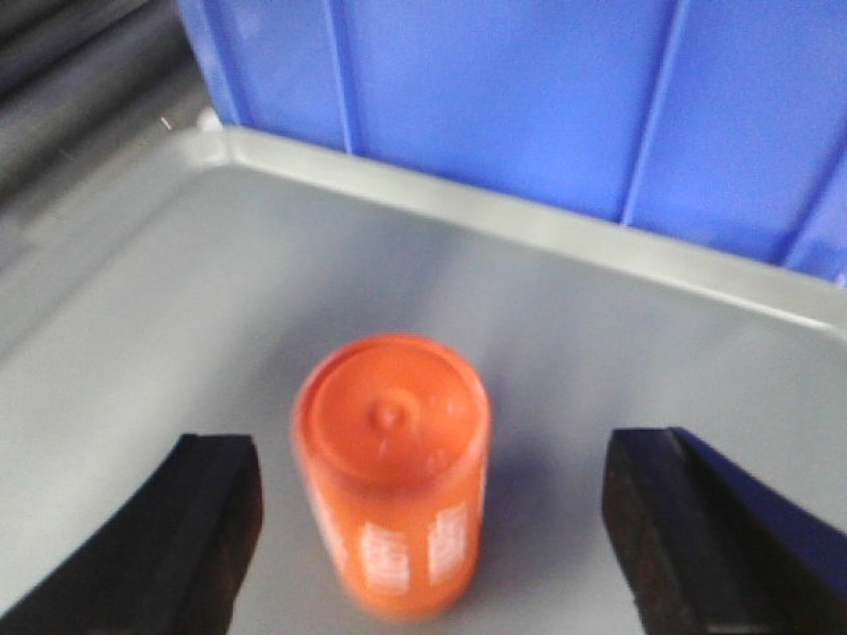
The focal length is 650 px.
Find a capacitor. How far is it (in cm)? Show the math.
Position in the image: (393, 463)
Edges: (299, 466), (484, 484)
Span in the image = √((484 − 299)² + (484 − 466)²) = 186 px
Real span ≈ 4.4 cm
Distance from the camera = focal length × real span ÷ span in the image = 650 × 4.4 ÷ 186 = 15.4 cm
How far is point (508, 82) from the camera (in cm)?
26.4
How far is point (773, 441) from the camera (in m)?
0.224
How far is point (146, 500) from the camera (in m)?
0.087
